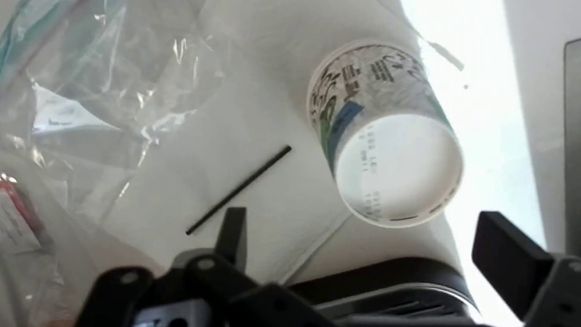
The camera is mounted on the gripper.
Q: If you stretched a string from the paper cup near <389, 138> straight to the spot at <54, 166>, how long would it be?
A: 28.9 cm
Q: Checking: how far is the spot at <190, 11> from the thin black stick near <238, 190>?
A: 14.1 cm
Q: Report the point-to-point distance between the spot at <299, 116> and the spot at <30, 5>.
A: 20.3 cm
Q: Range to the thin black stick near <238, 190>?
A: 35.1 cm
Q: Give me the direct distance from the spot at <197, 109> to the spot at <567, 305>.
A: 27.5 cm
